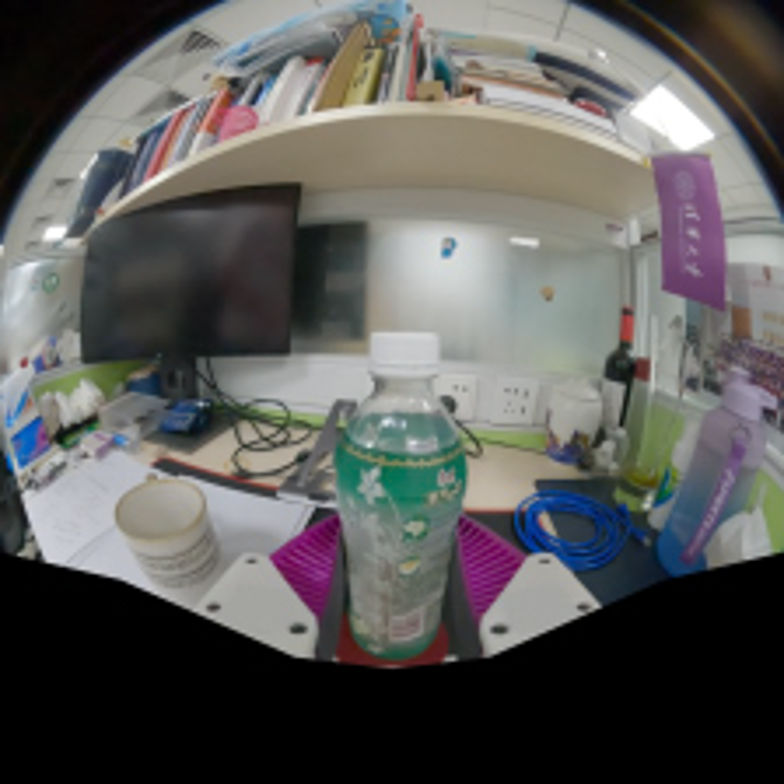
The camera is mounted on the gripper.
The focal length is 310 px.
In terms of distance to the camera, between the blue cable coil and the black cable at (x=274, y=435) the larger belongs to the black cable.
